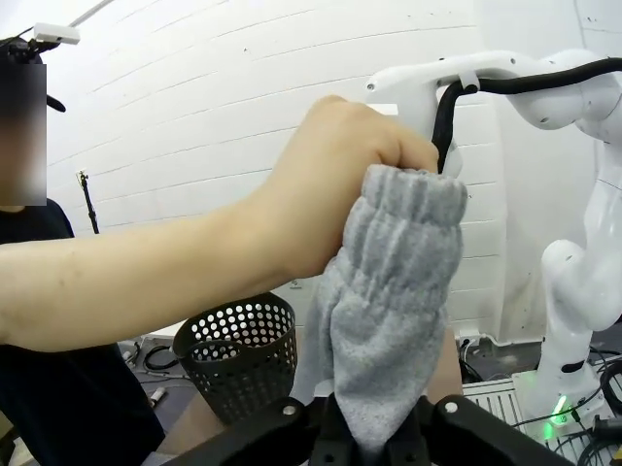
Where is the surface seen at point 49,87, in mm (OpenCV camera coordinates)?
(-1910, -1099, 1900)

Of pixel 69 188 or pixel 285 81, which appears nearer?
pixel 285 81

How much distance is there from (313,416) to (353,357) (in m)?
0.024

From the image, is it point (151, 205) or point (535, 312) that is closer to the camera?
point (535, 312)

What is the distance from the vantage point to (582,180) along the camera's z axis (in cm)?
140.0

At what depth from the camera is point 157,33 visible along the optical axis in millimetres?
1665

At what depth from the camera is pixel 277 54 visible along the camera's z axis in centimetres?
161.6

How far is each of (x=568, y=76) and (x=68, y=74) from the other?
267.4 cm

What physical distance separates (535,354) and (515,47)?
64.79 inches

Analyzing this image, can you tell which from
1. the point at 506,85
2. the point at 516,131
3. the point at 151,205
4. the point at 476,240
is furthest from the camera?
the point at 151,205

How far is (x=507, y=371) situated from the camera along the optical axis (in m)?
1.582

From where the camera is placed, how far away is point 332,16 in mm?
1498

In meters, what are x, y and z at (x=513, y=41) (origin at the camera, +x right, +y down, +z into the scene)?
(0.989, -0.954, 1.312)

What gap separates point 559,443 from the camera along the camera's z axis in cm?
53.0

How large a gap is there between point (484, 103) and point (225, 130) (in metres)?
1.318

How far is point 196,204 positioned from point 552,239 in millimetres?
1977

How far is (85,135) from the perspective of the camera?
1969 mm

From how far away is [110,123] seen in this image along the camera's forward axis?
190.5 cm

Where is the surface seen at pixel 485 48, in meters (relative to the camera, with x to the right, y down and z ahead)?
(0.845, -0.912, 1.371)

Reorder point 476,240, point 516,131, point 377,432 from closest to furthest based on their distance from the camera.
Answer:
1. point 377,432
2. point 516,131
3. point 476,240

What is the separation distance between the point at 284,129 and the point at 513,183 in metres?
1.184

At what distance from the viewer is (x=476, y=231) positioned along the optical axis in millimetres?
1648
